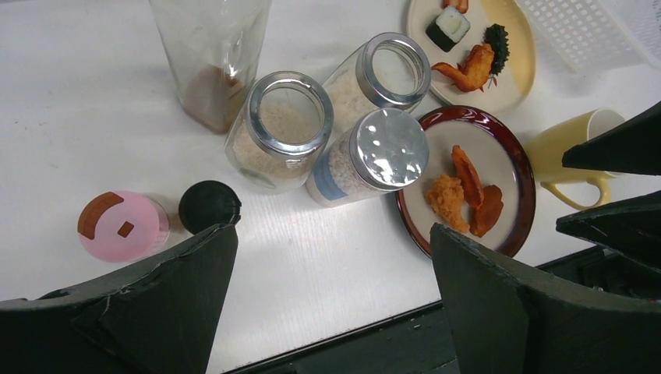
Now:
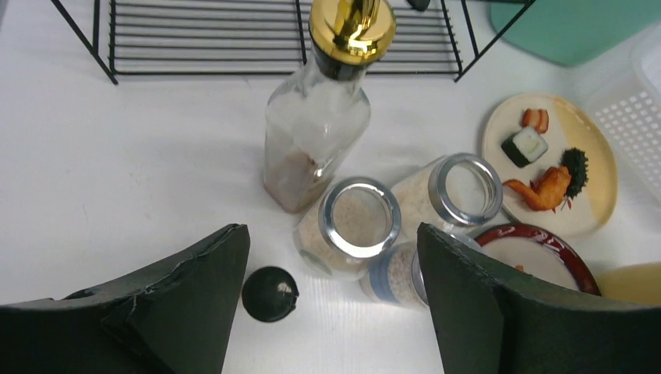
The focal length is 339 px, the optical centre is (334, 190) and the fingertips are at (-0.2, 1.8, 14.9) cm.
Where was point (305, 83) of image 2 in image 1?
out of view
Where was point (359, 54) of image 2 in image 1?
out of view
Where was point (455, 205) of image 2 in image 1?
[386, 87]
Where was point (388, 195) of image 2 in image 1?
[315, 89]
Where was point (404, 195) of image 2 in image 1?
[336, 95]
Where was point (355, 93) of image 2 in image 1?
out of view
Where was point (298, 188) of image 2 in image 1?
[218, 101]
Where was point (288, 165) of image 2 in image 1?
[199, 76]
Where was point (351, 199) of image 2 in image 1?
[281, 107]
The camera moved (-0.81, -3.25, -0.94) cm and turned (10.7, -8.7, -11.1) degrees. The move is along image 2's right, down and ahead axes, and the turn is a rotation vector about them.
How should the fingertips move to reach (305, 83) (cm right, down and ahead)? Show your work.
Match in image 1: out of view, so can't triangulate
Estimated depth ≈ 16.8 cm
Right of the camera = (x − centre x) × depth ÷ focal length = (305 − 334) × 16.8 ÷ 339 = -1.4 cm
Down from the camera = (y − centre y) × depth ÷ focal length = (83 − 190) × 16.8 ÷ 339 = -5.3 cm
Offset = (right, down, depth) − fingertips = (-1.4, -5.3, 16.8) − (-0.2, 1.8, 14.9) = (-1.2, -7.1, 1.9) cm
Between the fingers? no
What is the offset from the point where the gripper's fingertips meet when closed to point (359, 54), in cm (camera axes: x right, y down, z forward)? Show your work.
Match in image 1: out of view, so can't triangulate
Estimated depth ≈ 13.0 cm
Right of the camera = (x − centre x) × depth ÷ focal length = (359 − 334) × 13.0 ÷ 339 = 1.0 cm
Down from the camera = (y − centre y) × depth ÷ focal length = (54 − 190) × 13.0 ÷ 339 = -5.2 cm
Offset = (right, down, depth) − fingertips = (1.0, -5.2, 13.0) − (-0.2, 1.8, 14.9) = (1.2, -7.0, -1.9) cm
Between the fingers? no
